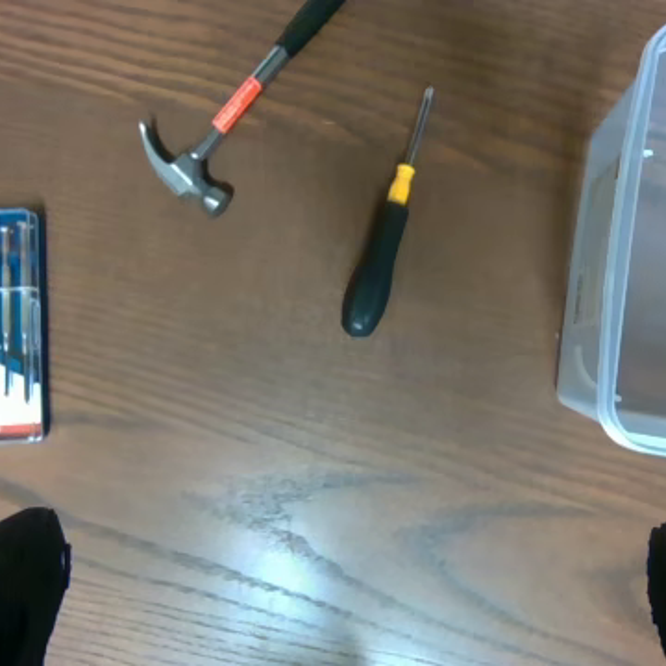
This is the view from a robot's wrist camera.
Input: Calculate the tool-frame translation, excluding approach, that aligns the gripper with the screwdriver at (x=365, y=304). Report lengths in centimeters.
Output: Right by 0.3 centimeters; down by 6.0 centimeters
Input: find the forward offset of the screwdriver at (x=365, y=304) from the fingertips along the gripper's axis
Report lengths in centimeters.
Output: 23.5 centimeters
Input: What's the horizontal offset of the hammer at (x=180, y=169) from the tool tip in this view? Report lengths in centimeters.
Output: Left by 10.3 centimeters
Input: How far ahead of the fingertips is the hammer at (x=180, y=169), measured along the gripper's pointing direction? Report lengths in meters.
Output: 0.278 meters
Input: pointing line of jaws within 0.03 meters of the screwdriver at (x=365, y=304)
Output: No
